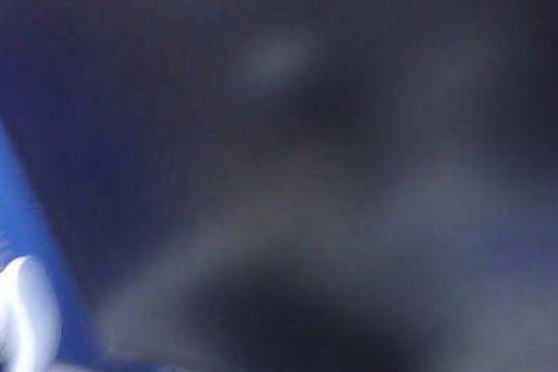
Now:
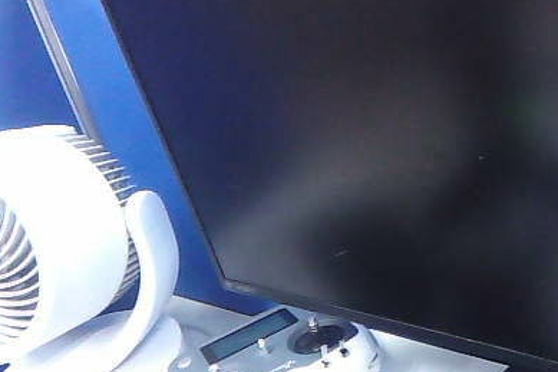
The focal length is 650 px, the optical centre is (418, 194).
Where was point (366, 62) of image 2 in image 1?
[246, 138]
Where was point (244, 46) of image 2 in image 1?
[129, 122]
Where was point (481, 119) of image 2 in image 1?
[351, 190]
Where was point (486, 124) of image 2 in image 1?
[356, 194]
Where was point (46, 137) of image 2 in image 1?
out of view
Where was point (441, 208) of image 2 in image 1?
[319, 269]
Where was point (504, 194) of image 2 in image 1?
[374, 255]
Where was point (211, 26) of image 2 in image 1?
[96, 102]
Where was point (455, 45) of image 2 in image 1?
[325, 126]
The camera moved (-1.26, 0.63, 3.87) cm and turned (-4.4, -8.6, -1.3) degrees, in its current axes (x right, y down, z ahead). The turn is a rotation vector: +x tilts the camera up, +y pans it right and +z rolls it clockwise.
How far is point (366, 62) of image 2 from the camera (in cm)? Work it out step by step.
In image 1: (246, 138)
Lens distortion: small
Without the rotation = (246, 138) rotated by (4.4, 8.6, 1.3) degrees = (348, 87)
Disparity in y = 87 - 62 = 25 px
Pixels from centre = 87 - 194 = -107 px
Depth = (focal length × move down - pixels from centre × move ahead) / disparity = (650 × 0.63 - (-107) × 3.87) / 25 = (409.5 - (-414.09)) / 25 = 823.59 / 25 = 32.9 cm
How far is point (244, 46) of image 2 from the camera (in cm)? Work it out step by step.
In image 1: (129, 122)
Lens distortion: small
Without the rotation = (129, 122) rotated by (4.4, 8.6, 1.3) degrees = (239, 71)
Disparity in y = 71 - 46 = 25 px
Pixels from centre = 71 - 194 = -123 px
Depth = (focal length × move down - pixels from centre × move ahead) / disparity = (650 × 0.63 - (-123) × 3.87) / 25 = (409.5 - (-476.01)) / 25 = 885.51 / 25 = 35.4 cm
